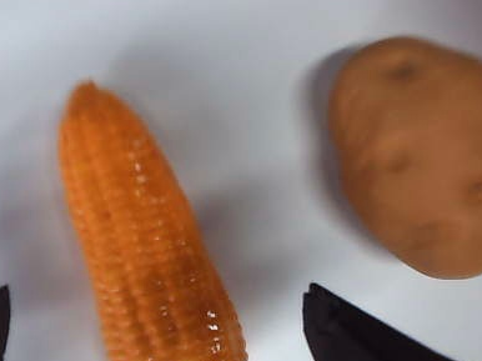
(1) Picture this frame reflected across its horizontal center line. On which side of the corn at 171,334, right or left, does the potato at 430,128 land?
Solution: right
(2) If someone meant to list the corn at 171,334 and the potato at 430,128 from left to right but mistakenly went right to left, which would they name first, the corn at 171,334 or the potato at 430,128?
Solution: the potato
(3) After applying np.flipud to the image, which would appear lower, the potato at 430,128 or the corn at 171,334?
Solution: the potato
